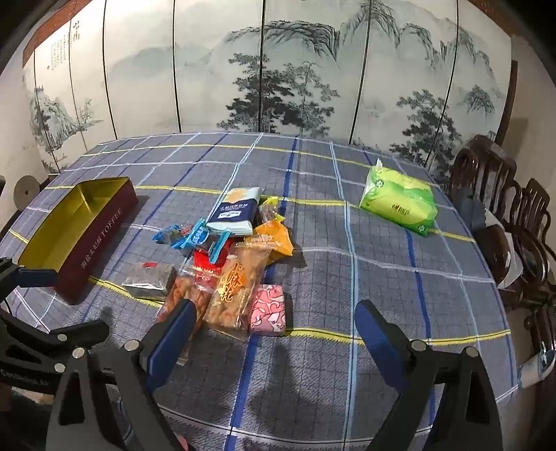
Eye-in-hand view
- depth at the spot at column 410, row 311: 213 mm
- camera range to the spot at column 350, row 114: 919 mm
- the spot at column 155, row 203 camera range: 333 mm
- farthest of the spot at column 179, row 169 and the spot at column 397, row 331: The spot at column 179, row 169
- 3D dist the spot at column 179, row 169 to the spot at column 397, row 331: 475 mm
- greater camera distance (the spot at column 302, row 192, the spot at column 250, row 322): The spot at column 302, row 192
